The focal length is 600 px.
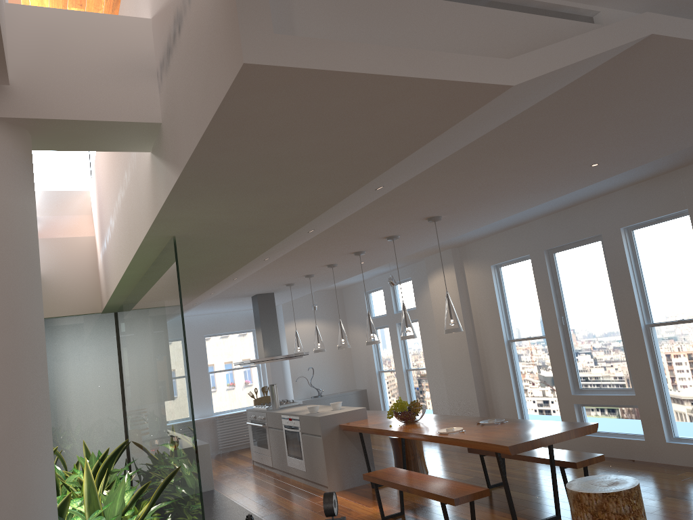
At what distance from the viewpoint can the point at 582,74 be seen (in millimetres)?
2487

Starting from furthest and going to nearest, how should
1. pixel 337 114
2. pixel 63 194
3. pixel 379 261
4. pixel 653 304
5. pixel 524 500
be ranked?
pixel 379 261 > pixel 63 194 > pixel 653 304 > pixel 524 500 > pixel 337 114

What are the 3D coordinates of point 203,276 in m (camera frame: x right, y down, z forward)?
(-1.15, 0.13, 4.83)

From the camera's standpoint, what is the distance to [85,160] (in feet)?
25.7

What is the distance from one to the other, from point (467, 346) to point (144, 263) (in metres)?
5.41

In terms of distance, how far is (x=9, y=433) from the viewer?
2.10 m

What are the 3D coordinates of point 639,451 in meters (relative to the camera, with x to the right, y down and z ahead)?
(2.96, 1.94, 6.06)

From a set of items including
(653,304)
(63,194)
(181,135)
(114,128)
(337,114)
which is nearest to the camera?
(337,114)

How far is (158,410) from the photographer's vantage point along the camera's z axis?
4129 mm

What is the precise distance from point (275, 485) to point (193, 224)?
17.3 feet

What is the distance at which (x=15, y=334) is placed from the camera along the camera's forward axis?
2178 millimetres

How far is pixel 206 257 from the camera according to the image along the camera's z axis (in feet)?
13.2

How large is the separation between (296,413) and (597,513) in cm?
432

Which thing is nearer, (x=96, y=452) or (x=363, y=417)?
(x=96, y=452)

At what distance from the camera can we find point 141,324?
15.2 ft

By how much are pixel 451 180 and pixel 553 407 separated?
14.2 feet

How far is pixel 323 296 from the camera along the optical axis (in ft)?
38.6

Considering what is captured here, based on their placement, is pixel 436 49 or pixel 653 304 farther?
pixel 653 304

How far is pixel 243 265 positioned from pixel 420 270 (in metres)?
5.20

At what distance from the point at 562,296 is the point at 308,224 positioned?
4.38 meters

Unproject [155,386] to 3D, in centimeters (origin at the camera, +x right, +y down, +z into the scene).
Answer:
(-132, 88, 417)

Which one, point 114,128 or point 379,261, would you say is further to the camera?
point 379,261

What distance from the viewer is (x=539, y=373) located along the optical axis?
7.36m
